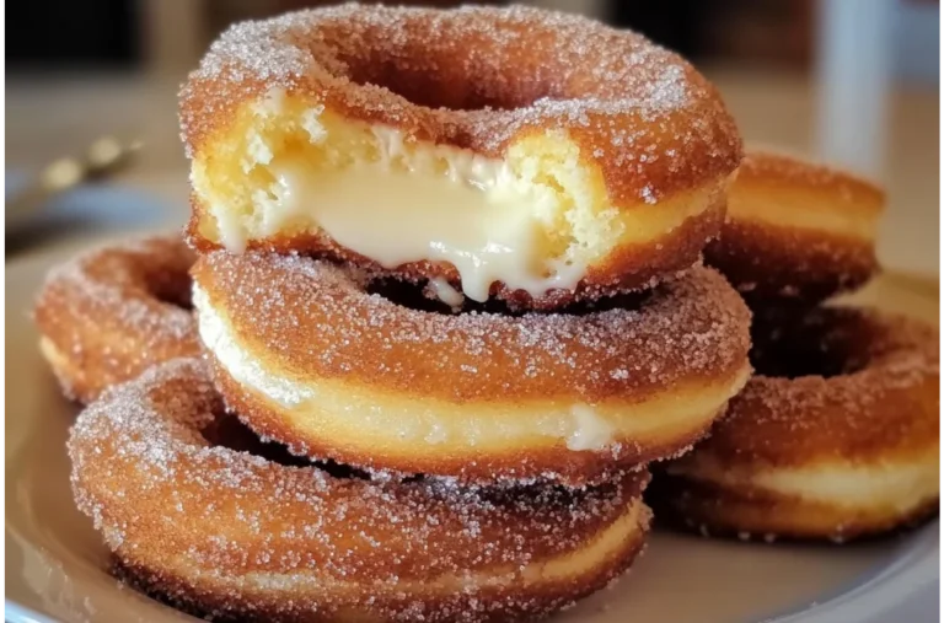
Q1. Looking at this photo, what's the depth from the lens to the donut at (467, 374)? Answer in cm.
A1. About 26.8 centimeters.

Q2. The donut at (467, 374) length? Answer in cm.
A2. That's around 8.6 centimeters.

